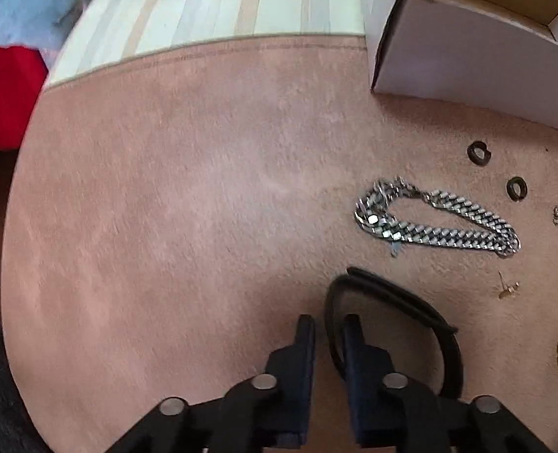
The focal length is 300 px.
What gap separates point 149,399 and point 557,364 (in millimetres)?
240

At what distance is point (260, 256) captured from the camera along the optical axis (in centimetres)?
13.5

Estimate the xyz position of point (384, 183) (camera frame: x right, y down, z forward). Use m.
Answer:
(0.049, -0.021, 0.133)

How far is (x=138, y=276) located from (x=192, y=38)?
0.143 meters

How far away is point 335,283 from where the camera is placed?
0.129 meters

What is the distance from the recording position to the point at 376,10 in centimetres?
11.0

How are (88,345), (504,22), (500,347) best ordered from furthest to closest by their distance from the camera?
(88,345)
(500,347)
(504,22)

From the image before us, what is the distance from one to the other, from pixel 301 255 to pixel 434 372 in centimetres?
8.7

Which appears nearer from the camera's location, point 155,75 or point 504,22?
point 504,22

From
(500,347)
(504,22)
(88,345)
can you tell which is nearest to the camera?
(504,22)

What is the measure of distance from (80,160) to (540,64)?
25.1cm

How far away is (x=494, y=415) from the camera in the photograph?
0.167ft

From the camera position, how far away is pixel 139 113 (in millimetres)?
153

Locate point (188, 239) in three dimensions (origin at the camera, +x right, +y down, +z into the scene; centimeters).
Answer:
(-4.4, 0.6, 14.0)

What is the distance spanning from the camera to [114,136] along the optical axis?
6.03 inches

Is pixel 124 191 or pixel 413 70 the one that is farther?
pixel 124 191

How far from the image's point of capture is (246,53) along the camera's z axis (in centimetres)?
15.1

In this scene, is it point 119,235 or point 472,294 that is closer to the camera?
point 472,294

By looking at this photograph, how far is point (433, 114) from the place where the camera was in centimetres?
13.6

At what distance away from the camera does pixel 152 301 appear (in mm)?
138

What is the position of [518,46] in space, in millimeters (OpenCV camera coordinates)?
(95, -79, 78)

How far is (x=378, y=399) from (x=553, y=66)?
0.158 metres

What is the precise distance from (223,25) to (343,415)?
0.753 ft
